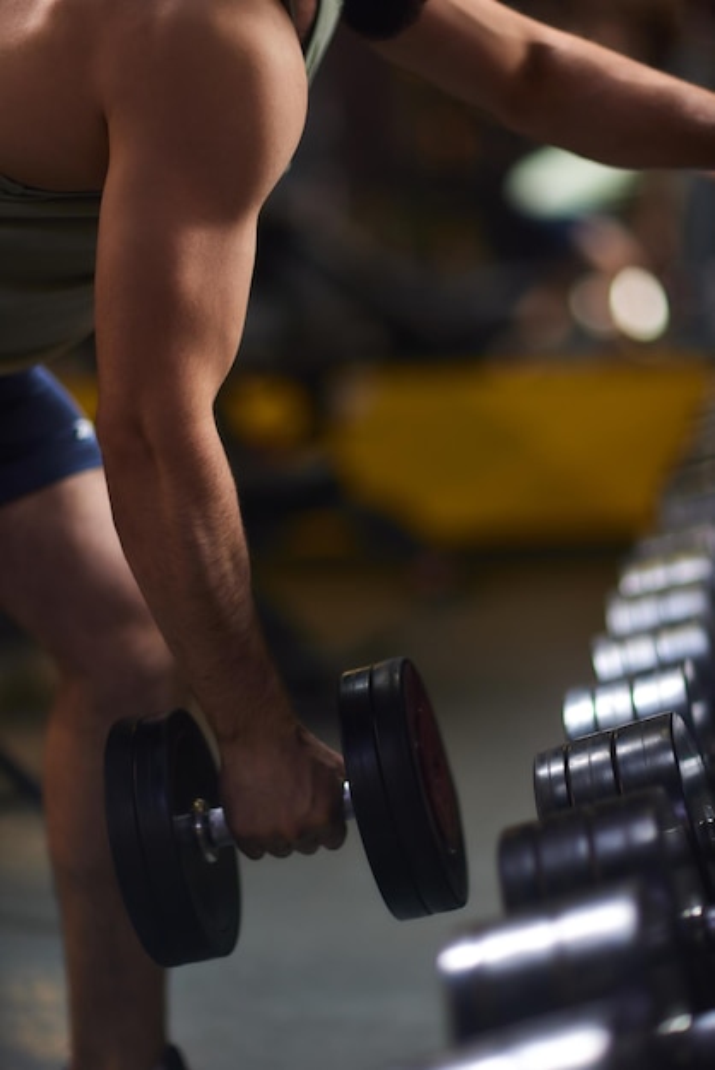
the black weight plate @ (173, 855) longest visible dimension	0.20 m
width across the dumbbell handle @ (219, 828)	0.03 m
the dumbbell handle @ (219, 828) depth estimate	1.97 m
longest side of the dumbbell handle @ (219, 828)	0.14 m
